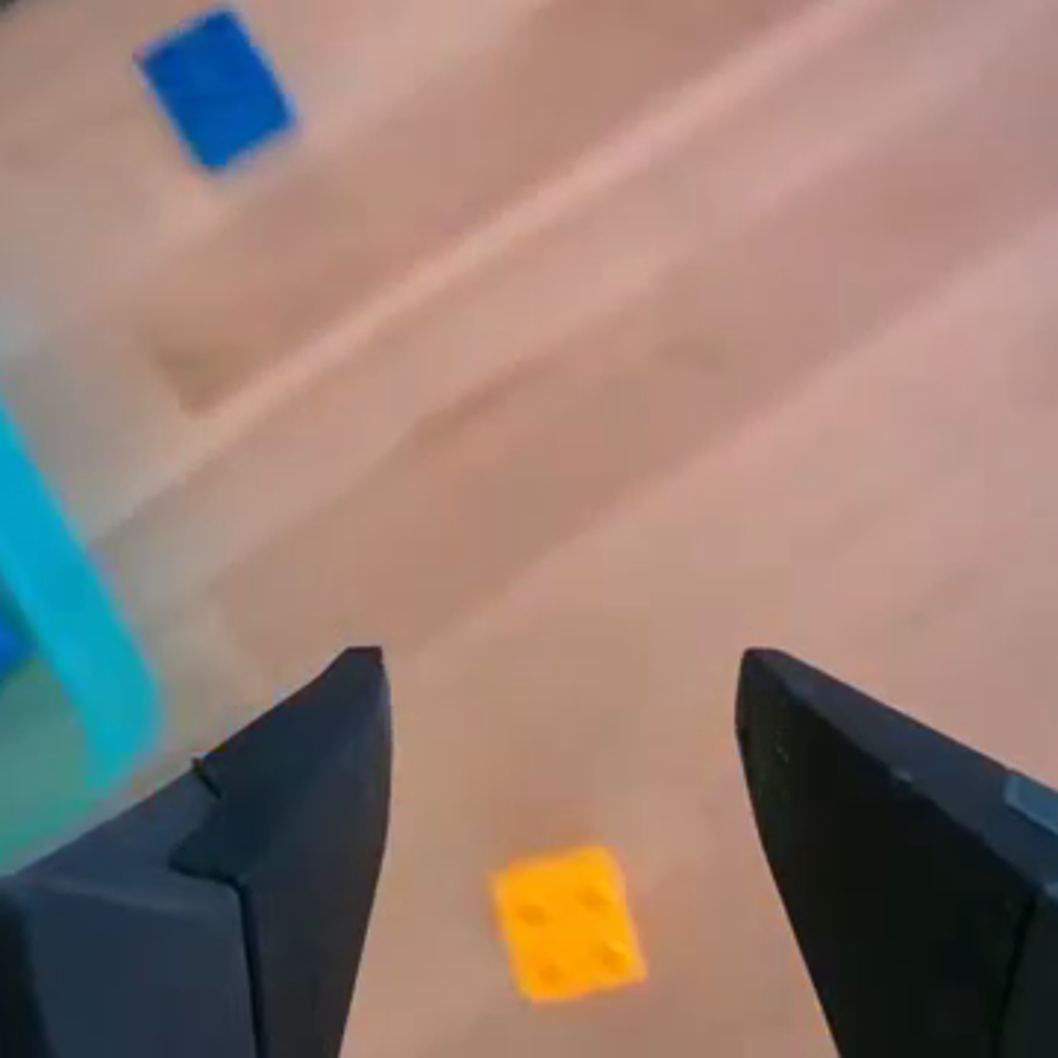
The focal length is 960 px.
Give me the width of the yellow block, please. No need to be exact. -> 4 cm
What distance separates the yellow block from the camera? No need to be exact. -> 26 cm
